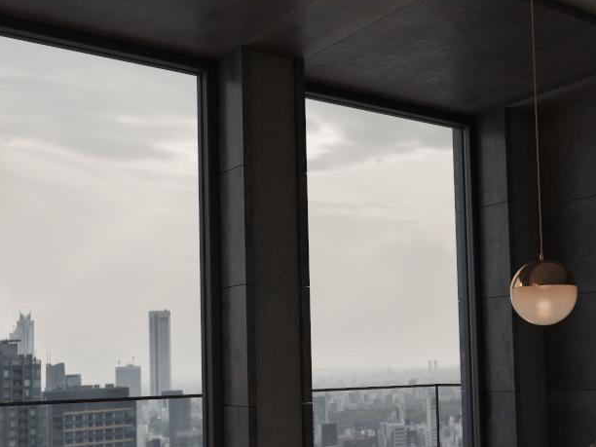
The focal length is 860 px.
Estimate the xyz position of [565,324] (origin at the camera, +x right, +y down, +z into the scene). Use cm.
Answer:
(170, 64, 533)

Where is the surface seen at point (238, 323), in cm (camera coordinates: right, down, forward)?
(-30, 50, 429)

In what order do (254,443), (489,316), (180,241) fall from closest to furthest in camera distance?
(254,443) → (180,241) → (489,316)

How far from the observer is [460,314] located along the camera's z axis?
5442 millimetres

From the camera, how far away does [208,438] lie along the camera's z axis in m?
4.34

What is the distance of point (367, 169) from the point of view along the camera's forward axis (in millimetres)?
5189

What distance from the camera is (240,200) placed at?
4.36 m

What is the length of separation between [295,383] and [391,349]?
93 centimetres

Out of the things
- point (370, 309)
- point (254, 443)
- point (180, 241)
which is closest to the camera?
point (254, 443)

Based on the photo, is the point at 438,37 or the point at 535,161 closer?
the point at 438,37

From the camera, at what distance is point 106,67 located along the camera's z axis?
14.3ft

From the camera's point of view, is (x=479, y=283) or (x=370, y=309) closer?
(x=370, y=309)

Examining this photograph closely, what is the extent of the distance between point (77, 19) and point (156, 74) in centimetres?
49

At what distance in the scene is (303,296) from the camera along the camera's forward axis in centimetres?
443

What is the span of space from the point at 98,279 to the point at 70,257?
0.54ft

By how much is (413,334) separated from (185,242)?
5.22 feet

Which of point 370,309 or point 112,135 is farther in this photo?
point 370,309

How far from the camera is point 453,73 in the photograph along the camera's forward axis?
4888 millimetres

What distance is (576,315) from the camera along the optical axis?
527cm

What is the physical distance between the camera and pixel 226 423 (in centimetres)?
432

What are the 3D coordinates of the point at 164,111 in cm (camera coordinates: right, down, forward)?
(-67, -56, 449)

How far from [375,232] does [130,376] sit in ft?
5.75

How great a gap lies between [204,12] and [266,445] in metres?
2.07
